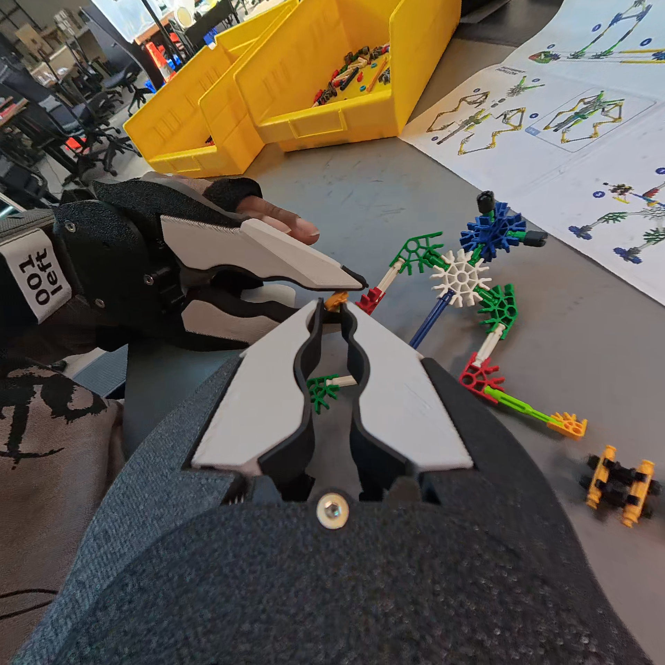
Prompt: I want to know how far the spot at pixel 207,244 is from the camera. Answer in centimeters. No need to be exact. Number only.
Response: 14

Prompt: Depth of the spot at pixel 452,222 from the viewer? Answer in centimeters. No need to be exact. Number only.
Response: 24

Prompt: Is the spot at pixel 364,218 farther from the camera than the spot at pixel 340,135?
Response: no

